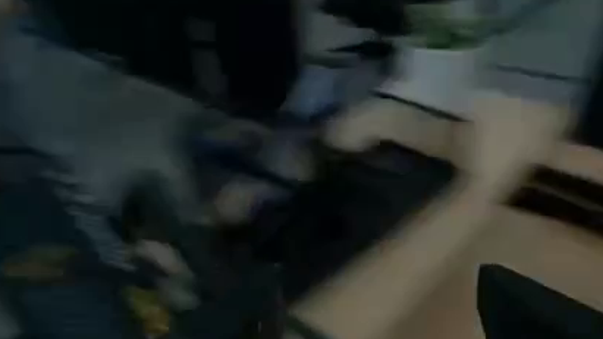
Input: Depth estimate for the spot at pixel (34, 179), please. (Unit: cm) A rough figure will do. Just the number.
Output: 27
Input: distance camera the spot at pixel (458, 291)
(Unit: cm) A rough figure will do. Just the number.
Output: 49
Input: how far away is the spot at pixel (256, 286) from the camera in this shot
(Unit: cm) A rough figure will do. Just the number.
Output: 9
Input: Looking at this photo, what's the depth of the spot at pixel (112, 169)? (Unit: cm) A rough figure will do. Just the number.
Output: 221
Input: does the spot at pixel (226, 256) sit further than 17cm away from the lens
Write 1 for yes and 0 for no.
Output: 1
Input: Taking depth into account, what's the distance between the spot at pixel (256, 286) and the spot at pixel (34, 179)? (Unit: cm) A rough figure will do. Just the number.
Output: 23
